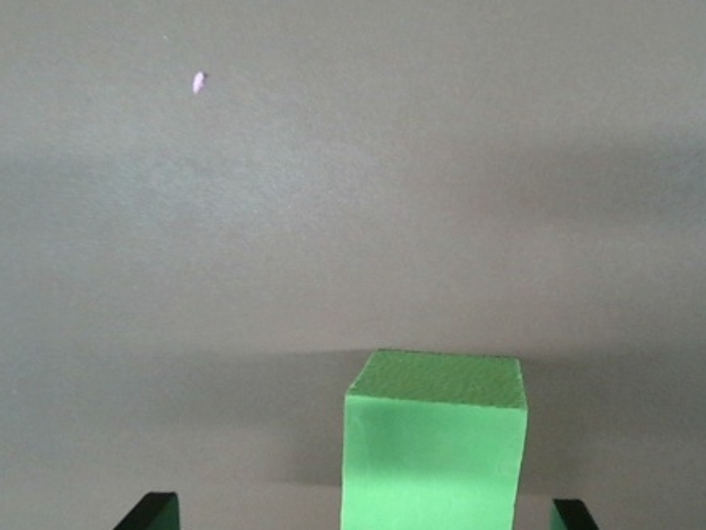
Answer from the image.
1. Depth estimate for pixel (462, 426), please.
~20.7 cm
2. So how far away from us is pixel (501, 243) in this picture?
~25.5 cm
3. Estimate the real-world distance between pixel (667, 75) and pixel (501, 243).
~9.0 cm
4. depth from camera for pixel (509, 72)
~24.5 cm
5. What depth does the camera see pixel (667, 75) at?
~23.5 cm
6. Which is nearest the camera out of pixel (672, 72) and pixel (220, 329)?
pixel (672, 72)
